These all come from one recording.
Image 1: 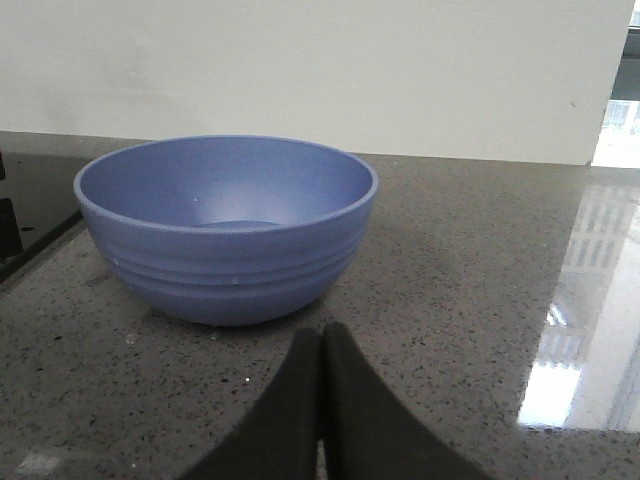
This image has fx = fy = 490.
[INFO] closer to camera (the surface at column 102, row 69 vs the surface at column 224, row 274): the surface at column 224, row 274
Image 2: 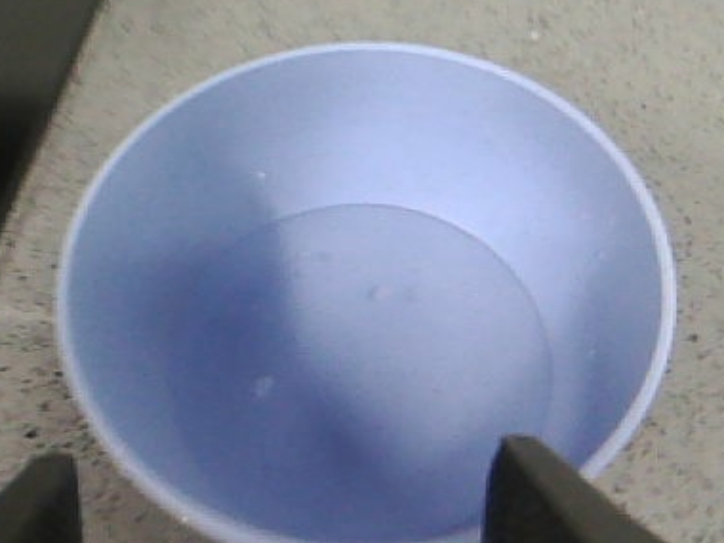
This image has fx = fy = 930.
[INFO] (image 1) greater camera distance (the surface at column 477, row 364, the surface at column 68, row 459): the surface at column 477, row 364
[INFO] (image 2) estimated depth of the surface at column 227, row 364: 27.9cm
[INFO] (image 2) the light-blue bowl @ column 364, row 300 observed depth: 29.3cm
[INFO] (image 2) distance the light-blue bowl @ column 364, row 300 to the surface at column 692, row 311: 10.3cm
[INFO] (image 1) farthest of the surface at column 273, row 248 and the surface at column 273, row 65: the surface at column 273, row 65
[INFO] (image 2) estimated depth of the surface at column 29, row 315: 30.4cm
